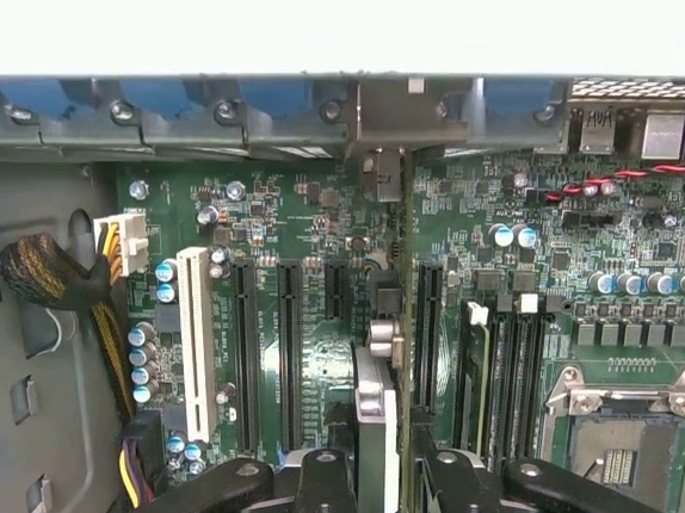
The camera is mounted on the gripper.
If a divider is placed between the gpu at column 376, row 405 and the white connector at column 193, row 329, on which side of it in the image does the gpu at column 376, row 405 end up, left or right? Answer: right
Would a student be correct in claiming the camera is closer to the silver processor socket at column 628, row 432 than to the gpu at column 376, row 405? Answer: no
To turn away from the white connector at column 193, row 329, should the wrist camera pan left or right? Answer: right
If an ultrasonic sensor beside the lens pinged both, which echo would return last: the white connector at column 193, row 329 or the gpu at column 376, row 405? Answer: the white connector
If the frame were rotated by two half-turns, where would the gpu at column 376, row 405 sit relative to the silver processor socket at column 628, row 432, right or left? Answer: left
Would someone who claims the silver processor socket at column 628, row 432 lies right of the image centre be mistaken? Answer: no
